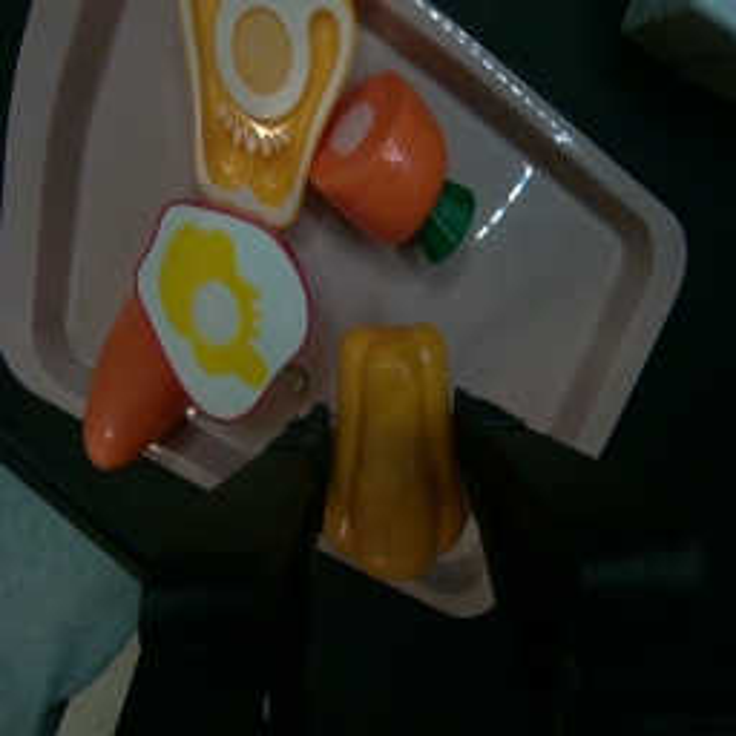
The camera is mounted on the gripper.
The depth of the point at (x=651, y=458) is 22.4 cm.
The straight-line distance between the point at (x=651, y=458) and the point at (x=633, y=435) is 1.5 cm.
Straight-line distance, the point at (x=556, y=340) to the point at (x=424, y=291): 6.4 cm.
Looking through the camera, the point at (x=631, y=343) is about 19.8 cm away.
The depth of the point at (x=470, y=346) is 20.8 cm.
